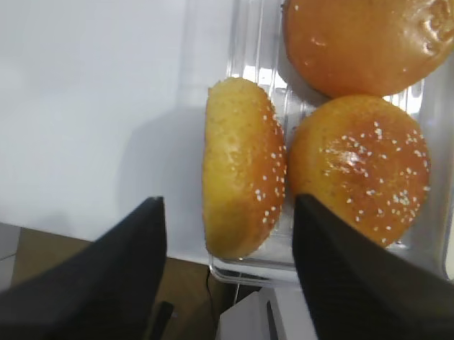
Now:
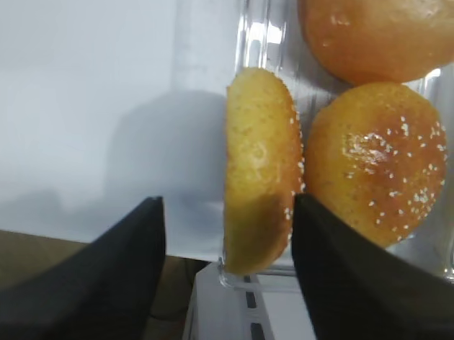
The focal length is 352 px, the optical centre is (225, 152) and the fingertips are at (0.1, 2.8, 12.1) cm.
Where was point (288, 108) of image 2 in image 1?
[263, 107]
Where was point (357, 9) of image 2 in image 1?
[332, 31]
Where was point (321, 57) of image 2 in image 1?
[304, 75]
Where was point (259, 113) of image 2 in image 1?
[233, 107]
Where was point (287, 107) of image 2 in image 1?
[262, 107]
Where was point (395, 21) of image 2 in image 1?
[367, 41]
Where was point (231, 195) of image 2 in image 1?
[207, 175]
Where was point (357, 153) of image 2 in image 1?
[332, 152]
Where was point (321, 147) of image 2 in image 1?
[302, 149]
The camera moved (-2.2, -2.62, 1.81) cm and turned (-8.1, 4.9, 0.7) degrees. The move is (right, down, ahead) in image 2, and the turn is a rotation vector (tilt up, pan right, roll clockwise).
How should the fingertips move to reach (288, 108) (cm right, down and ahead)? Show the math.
Match in image 1: (263, 107)
Lens distortion: small
With the camera's turn undone = (263, 107) rotated by (8.1, -4.9, -0.7) degrees = (232, 55)
Disparity in x = 232 - 288 = -56 px
Pixels from centre = 232 - 225 = 7 px
Depth = (focal length * move right - pixels from centre * move ahead) / disparity = (352 * (-2.2) - 7 * 1.81) / (-56) = (-774.4 - 12.67) / (-56) = -787.07 / (-56) = 14.1 cm
Right of the camera = (x - centre x) * depth / focal length = (288 - 225) * 14.1 / 352 = 2.5 cm
Down from the camera = (y - centre y) * depth / focal length = (108 - 152) * 14.1 / 352 = -1.8 cm
From the fingertips = (right, down, depth) - fingertips = (2.5, -1.8, 14.1) - (0.1, 2.8, 12.1) = (2.4, -4.6, 2.0) cm
Between the fingers? no
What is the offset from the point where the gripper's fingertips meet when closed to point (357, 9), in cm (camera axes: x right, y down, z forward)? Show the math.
Match in image 1: (332, 31)
Lens distortion: small
With the camera's turn undone = (332, 31) rotated by (8.1, -4.9, -0.7) degrees = (303, -26)
Disparity in x = 303 - 357 = -54 px
Pixels from centre = 303 - 225 = 78 px
Depth = (focal length * move right - pixels from centre * move ahead) / disparity = (352 * (-2.2) - 78 * 1.81) / (-54) = (-774.4 - 141.18) / (-54) = -915.58 / (-54) = 17.0 cm
Right of the camera = (x - centre x) * depth / focal length = (357 - 225) * 17.0 / 352 = 6.4 cm
Down from the camera = (y - centre y) * depth / focal length = (9 - 152) * 17.0 / 352 = -6.9 cm
From the fingertips = (right, down, depth) - fingertips = (6.4, -6.9, 17.0) - (0.1, 2.8, 12.1) = (6.3, -9.7, 4.9) cm
Between the fingers? no
